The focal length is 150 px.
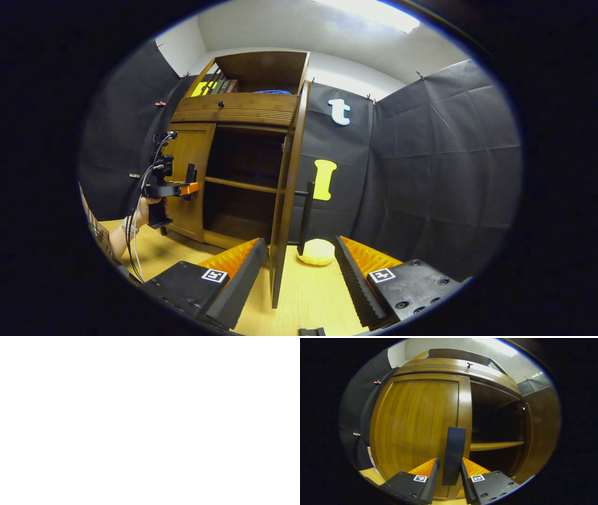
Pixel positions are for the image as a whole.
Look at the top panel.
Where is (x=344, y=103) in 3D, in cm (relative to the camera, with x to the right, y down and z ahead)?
(36.3, -64.0, 107.8)

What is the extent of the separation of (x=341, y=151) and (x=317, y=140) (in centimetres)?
19.6

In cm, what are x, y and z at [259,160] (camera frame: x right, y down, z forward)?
(-21.4, -6.5, 76.6)

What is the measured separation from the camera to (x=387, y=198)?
0.798 meters

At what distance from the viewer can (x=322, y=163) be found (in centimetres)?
104.6

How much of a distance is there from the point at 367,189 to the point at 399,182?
0.304 metres

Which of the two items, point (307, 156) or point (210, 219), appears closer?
point (210, 219)

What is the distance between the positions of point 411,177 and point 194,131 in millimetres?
1056

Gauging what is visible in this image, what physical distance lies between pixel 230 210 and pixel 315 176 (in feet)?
2.068

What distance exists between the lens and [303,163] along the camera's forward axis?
41.01 inches

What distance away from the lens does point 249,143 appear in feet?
2.514

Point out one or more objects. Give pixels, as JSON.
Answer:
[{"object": "light wooden floor", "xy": [308, 289]}, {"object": "whole wooden double-door shoe cabinet", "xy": [233, 139]}]

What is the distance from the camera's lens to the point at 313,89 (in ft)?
3.511

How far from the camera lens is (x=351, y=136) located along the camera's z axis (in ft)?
3.470

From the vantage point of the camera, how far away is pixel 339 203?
41.35 inches

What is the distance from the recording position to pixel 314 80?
1138 millimetres

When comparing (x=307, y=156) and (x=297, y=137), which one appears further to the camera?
(x=307, y=156)

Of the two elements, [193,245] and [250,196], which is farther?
[250,196]
